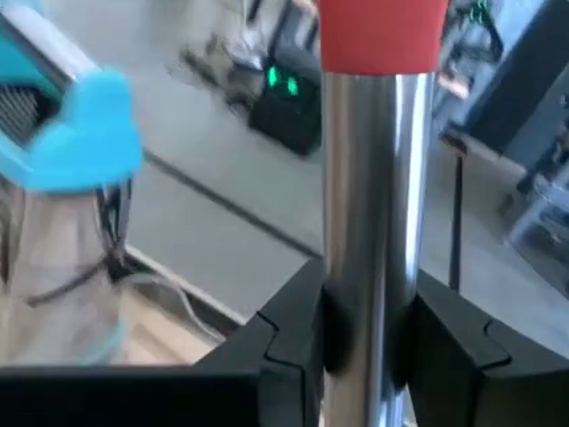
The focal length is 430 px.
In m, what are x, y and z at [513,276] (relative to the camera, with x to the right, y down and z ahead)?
(1.472, 0.401, 2.634)

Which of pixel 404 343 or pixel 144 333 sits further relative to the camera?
pixel 144 333

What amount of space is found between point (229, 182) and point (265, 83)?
2.753ft

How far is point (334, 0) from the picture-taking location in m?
0.066

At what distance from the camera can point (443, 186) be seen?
3337 mm

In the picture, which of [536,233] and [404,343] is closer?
[404,343]

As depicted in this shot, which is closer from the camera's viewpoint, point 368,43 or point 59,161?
point 368,43

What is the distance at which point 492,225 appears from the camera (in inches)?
123.43

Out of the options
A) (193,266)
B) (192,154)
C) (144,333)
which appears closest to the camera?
(144,333)

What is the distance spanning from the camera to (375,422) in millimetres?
88

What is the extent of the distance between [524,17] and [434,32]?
4183 millimetres

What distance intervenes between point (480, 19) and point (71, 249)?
328.4 cm

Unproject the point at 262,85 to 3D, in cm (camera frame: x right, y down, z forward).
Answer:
(-13.7, -83.3, 280.7)

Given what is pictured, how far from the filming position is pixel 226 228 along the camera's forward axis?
199.1cm

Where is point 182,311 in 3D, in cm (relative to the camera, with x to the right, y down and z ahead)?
(-10.3, 10.1, 45.3)

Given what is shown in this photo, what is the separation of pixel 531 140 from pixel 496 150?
0.307 meters

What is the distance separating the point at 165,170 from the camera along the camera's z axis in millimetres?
2143

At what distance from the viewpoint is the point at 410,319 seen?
0.081m

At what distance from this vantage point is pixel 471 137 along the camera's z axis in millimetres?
3928

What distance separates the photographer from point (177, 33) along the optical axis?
11.993 feet

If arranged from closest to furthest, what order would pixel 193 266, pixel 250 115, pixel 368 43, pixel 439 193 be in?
pixel 368 43 < pixel 193 266 < pixel 250 115 < pixel 439 193

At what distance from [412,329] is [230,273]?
1.731m

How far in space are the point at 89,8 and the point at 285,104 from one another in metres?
1.799
